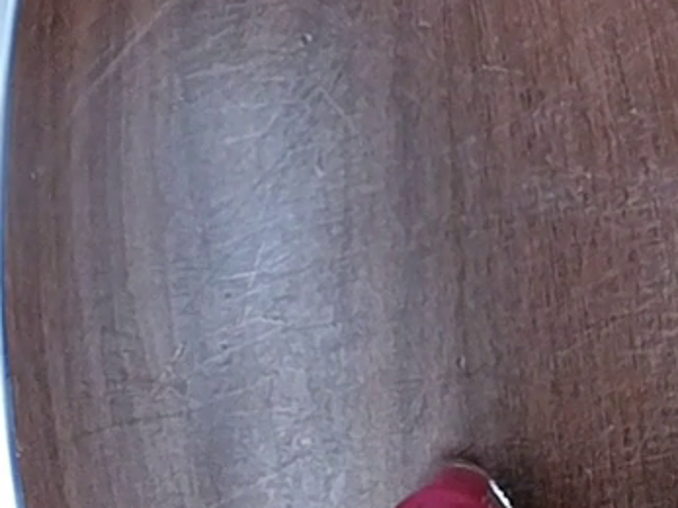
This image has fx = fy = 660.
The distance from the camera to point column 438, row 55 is 15.4 cm.
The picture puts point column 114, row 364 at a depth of 16.7 cm.
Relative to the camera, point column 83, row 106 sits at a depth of 17.9 cm.
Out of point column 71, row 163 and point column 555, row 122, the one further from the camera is point column 71, row 163.
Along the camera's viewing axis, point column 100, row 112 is 17.7 cm out.
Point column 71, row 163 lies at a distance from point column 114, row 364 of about 5.8 cm.
